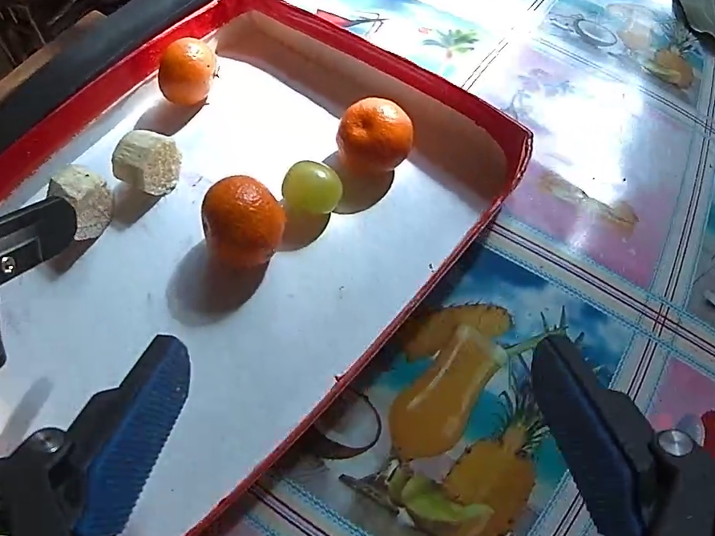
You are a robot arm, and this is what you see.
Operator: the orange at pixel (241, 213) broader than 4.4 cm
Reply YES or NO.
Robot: NO
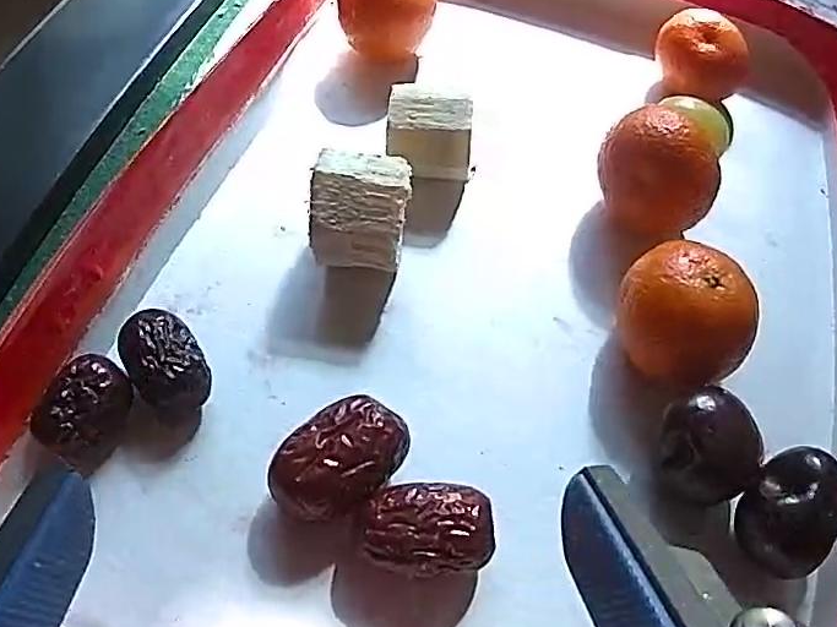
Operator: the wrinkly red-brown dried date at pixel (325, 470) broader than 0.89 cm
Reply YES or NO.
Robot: YES
